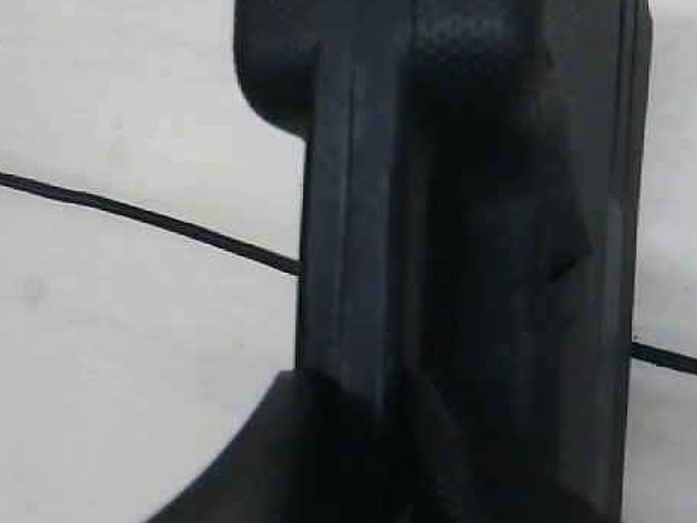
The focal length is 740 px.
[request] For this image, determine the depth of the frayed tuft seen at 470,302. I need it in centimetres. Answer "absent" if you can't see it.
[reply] absent
[request] Find the case and give the pixel. Answer "absent" if you can't see it.
[reply] 462,147
